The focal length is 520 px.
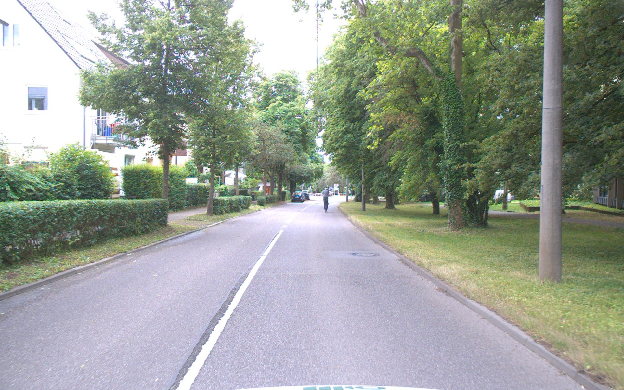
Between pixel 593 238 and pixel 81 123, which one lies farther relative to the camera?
pixel 81 123

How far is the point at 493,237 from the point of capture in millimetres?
16967

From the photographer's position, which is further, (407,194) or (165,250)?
(407,194)

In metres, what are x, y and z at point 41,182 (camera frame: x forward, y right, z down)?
(15.51, -8.15, -0.26)

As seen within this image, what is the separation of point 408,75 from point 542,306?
16186 mm

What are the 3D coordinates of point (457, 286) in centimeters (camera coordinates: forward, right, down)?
(830, 223, 142)

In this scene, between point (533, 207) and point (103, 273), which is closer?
point (103, 273)

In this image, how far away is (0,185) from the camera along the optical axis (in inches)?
557

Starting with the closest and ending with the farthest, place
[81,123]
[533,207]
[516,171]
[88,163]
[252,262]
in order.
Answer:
[252,262] → [516,171] → [88,163] → [81,123] → [533,207]

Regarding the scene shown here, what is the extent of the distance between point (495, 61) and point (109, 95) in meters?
12.2

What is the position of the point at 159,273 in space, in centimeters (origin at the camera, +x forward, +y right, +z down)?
(994, -299, 147)

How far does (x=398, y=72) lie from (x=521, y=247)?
29.4 ft

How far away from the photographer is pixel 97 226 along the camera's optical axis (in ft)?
42.9

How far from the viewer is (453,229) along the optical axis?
18.4m

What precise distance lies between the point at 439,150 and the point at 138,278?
15546 millimetres

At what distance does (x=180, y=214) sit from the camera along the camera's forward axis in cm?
3180

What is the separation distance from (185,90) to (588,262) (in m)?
16.2

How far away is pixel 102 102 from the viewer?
57.6 feet

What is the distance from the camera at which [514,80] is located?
11233mm

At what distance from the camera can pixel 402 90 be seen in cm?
2164

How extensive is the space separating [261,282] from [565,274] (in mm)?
5414

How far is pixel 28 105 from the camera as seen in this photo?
25696mm

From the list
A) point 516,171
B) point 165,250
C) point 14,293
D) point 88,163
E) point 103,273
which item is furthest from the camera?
point 88,163
